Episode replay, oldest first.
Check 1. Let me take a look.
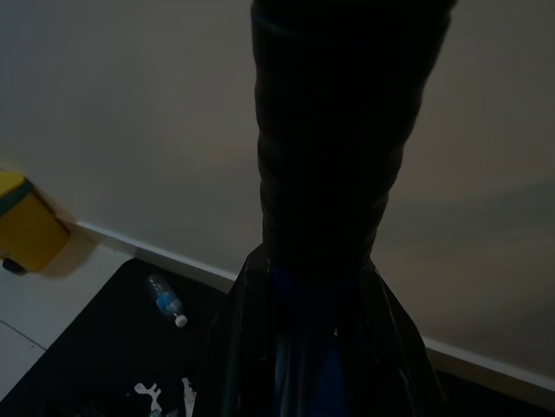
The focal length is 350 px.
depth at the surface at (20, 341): 102.1 centimetres
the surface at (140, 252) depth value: 109.4 centimetres
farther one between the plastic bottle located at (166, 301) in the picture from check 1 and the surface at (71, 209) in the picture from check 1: the surface at (71, 209) in the picture from check 1
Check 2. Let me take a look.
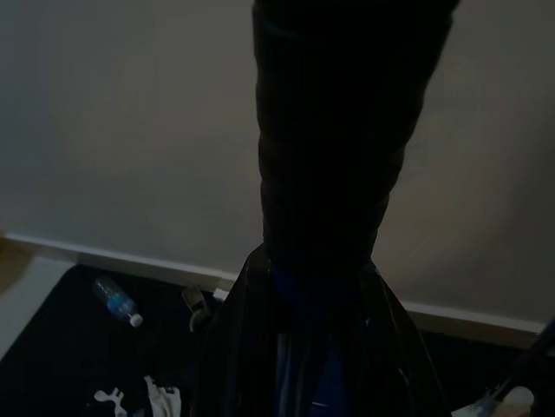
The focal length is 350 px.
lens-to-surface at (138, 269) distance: 98.4 centimetres
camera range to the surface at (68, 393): 83.3 centimetres
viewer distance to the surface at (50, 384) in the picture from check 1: 90.2 centimetres
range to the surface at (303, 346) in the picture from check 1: 8.1 centimetres
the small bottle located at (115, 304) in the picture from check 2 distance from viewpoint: 91.2 centimetres
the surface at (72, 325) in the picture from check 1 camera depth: 101.2 centimetres
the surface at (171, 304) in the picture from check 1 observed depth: 94.5 centimetres
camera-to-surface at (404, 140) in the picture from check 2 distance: 8.4 centimetres
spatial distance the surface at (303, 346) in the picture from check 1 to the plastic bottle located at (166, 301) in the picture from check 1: 94.6 centimetres
